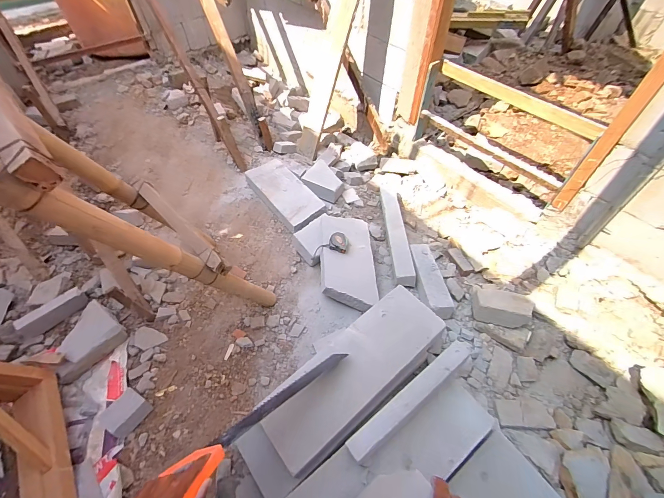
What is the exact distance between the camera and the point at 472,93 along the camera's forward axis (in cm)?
207.0

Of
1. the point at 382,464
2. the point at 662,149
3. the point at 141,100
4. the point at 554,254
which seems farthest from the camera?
the point at 141,100

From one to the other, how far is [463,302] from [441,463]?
0.632 meters

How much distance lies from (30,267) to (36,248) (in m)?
0.178

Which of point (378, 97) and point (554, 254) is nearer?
point (554, 254)

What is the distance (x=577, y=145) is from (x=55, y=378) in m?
2.635

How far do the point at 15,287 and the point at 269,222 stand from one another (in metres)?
1.086

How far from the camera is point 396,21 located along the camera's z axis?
1587 millimetres

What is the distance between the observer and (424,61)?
1.533 meters

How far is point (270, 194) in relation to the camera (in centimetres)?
158.1

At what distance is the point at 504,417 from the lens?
1.006m

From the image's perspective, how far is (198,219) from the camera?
1547mm

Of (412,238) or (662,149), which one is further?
(412,238)

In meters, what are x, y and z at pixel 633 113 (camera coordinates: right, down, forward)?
(0.937, -0.423, 0.974)

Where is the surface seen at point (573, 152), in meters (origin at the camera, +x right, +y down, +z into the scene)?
(1.356, -0.542, 1.759)

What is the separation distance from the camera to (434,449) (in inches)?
30.86

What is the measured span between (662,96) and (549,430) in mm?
1090

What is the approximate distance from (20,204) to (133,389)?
76.1 cm

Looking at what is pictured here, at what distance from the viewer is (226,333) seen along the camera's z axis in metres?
1.181

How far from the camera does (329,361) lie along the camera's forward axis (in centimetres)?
89.8

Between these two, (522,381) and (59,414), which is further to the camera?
(522,381)

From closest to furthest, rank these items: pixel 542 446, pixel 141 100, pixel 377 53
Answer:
pixel 542 446 → pixel 377 53 → pixel 141 100

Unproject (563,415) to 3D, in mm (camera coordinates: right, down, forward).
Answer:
(755, 542, 1020)
